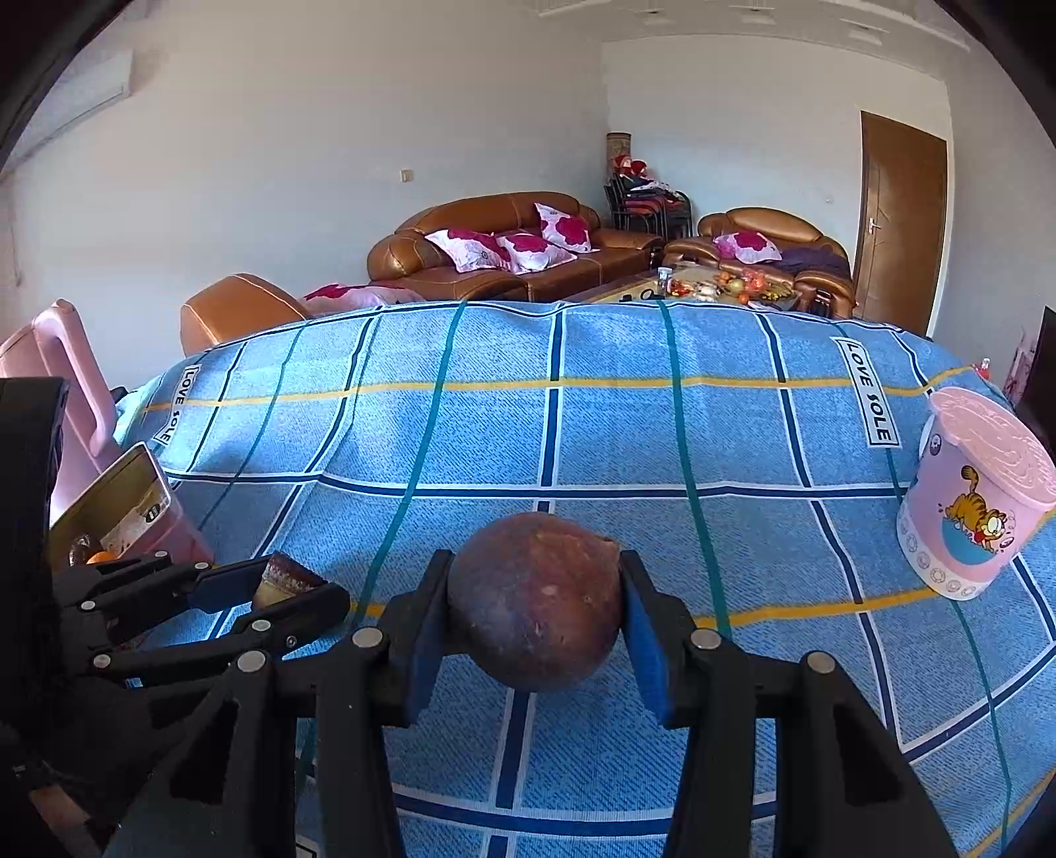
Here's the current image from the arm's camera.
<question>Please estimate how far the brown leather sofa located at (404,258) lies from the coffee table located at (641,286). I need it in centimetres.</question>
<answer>130.3 cm</answer>
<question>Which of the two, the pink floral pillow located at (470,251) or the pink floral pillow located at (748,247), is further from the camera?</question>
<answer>the pink floral pillow located at (748,247)</answer>
